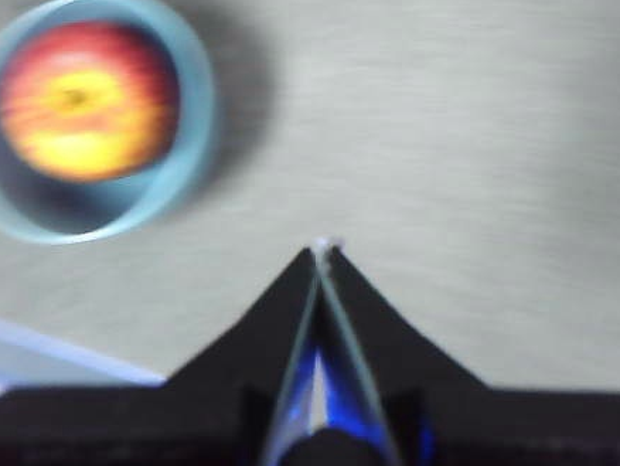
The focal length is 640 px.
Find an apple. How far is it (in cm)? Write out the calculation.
Location: (89, 91)
Edge pixels: (87, 21), (87, 180)
Size in the image = 180 − 21 = 159 px
Actual size ≈ 7.4 cm
Distance from the camera = focal length × actual size / size in the image = 640 × 7.4 / 159 = 29.8 cm
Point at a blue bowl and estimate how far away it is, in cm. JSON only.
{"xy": [38, 208], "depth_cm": 30.8}
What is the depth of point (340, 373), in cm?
9.8
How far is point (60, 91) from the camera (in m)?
0.29
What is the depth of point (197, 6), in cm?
36.4
